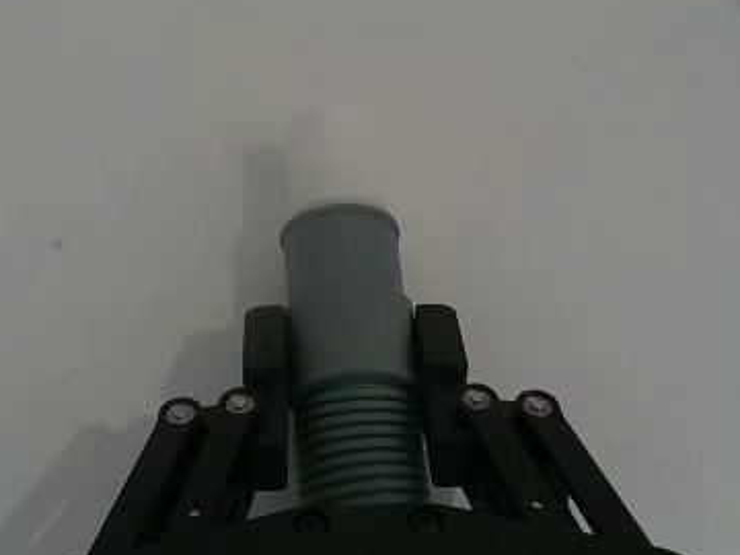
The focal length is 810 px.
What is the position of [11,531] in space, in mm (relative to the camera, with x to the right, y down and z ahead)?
(-77, 55, 172)

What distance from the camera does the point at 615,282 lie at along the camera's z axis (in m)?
0.20

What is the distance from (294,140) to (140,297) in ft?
0.20

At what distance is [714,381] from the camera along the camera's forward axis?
0.631 feet

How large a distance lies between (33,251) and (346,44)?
4.04 inches

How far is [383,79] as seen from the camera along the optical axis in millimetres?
223

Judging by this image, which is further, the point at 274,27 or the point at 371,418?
the point at 274,27

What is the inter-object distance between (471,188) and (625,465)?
7.6 cm

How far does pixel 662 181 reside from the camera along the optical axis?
0.705ft

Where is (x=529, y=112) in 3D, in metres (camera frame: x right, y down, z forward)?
(0.043, -0.045, 0.222)

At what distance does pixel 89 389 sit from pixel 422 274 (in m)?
0.08

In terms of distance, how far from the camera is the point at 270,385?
0.520ft

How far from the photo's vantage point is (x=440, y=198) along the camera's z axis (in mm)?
208

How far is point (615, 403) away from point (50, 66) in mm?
175

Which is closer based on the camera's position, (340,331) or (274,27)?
(340,331)

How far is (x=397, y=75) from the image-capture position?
0.22m

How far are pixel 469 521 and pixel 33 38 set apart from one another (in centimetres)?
18.9

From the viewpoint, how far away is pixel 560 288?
7.85 inches

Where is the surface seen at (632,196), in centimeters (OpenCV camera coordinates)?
(6.8, -2.1, 21.2)

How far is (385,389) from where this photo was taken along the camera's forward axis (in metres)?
0.16
